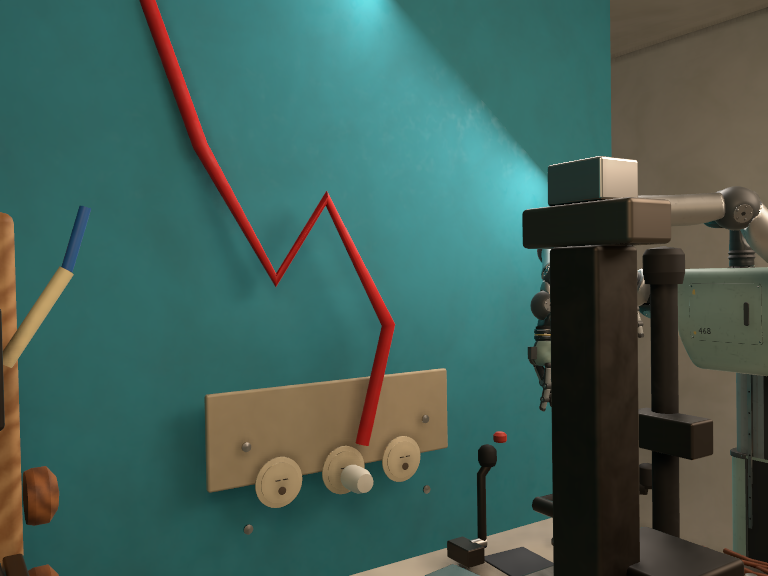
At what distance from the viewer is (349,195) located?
7.740ft

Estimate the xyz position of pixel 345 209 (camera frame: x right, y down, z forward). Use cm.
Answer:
(-13.0, -26.4, 235.1)

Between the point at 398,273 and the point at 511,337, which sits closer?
the point at 398,273

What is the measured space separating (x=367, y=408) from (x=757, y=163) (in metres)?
2.37

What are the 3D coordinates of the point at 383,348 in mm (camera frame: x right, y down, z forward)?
(-2, 191, 2205)

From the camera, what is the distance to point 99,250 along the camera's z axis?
6.340 ft

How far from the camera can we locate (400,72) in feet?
8.09

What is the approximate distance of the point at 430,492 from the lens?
2.55m

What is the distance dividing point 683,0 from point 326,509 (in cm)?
270.3

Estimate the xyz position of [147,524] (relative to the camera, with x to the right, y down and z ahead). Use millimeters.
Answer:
(-680, 680, 2009)

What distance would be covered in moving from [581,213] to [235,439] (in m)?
1.38

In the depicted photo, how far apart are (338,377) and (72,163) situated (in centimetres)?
104.2

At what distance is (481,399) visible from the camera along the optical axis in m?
2.68

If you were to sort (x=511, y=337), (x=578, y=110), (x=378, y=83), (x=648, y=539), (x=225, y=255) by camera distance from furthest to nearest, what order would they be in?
(x=578, y=110)
(x=511, y=337)
(x=378, y=83)
(x=225, y=255)
(x=648, y=539)

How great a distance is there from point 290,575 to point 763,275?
1.65m

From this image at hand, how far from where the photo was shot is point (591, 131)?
300.0cm

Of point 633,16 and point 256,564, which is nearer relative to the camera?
point 256,564

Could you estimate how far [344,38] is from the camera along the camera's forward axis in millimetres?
2343

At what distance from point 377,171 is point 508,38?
2.733ft

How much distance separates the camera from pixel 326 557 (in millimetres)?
2324

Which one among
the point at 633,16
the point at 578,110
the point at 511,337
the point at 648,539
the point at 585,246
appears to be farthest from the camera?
the point at 633,16

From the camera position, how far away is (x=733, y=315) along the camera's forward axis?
179.6cm
